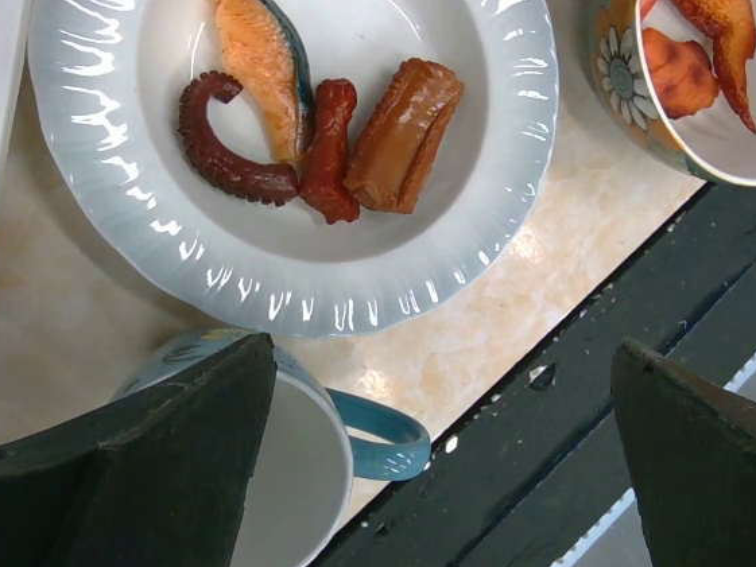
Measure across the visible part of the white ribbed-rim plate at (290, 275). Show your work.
True size ≈ 20.3 cm
Edge pixels: (49, 146), (551, 146)
Size in the image = 551 − 49 = 502 px
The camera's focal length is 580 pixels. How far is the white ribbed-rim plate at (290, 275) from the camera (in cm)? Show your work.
Depth = focal length × true size / size in the image = 580 × 20.3 / 502 = 23.5 cm
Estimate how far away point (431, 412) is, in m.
0.318
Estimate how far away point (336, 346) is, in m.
0.294
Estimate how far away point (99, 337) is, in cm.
25.5
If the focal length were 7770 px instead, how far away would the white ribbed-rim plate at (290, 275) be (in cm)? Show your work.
Depth = focal length × true size / size in the image = 7770 × 20.3 / 502 = 314.2 cm
